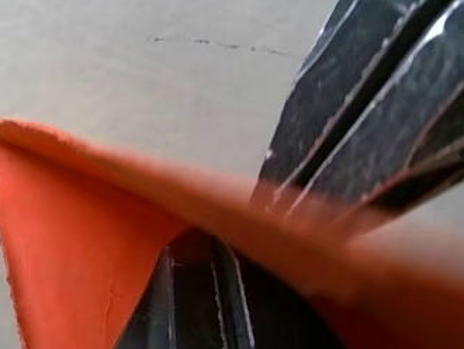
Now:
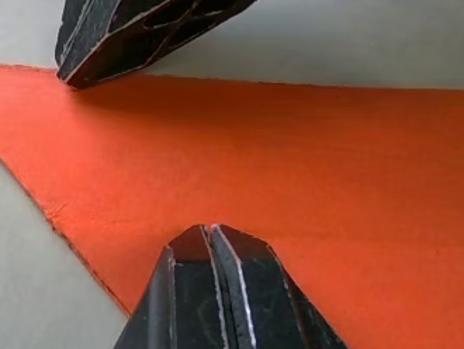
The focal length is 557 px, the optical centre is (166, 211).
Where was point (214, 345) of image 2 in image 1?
on the gripper
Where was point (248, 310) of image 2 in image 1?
on the gripper
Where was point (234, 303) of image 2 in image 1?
on the gripper
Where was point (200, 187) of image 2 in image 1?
out of view
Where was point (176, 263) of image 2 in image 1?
on the gripper
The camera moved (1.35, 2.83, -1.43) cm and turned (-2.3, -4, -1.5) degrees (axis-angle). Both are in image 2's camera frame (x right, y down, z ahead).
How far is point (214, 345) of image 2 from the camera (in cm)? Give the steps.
Match in image 1: it moves with the camera, so can't triangulate
Depth: about 6.4 cm
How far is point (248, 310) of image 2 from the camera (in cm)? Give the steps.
Match in image 1: it moves with the camera, so can't triangulate
Depth: about 6.8 cm
